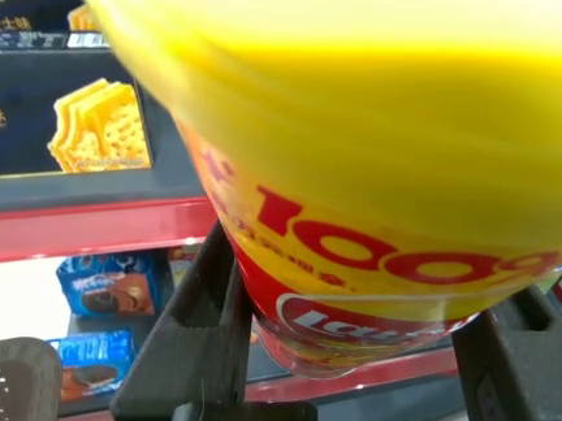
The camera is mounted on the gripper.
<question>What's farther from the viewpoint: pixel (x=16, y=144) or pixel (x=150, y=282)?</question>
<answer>pixel (x=150, y=282)</answer>
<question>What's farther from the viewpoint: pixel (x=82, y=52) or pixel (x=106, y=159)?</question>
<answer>pixel (x=106, y=159)</answer>
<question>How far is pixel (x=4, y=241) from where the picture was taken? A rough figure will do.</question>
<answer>roughly 33 cm</answer>
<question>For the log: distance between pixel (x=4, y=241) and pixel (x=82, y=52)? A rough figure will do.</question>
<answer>roughly 15 cm</answer>
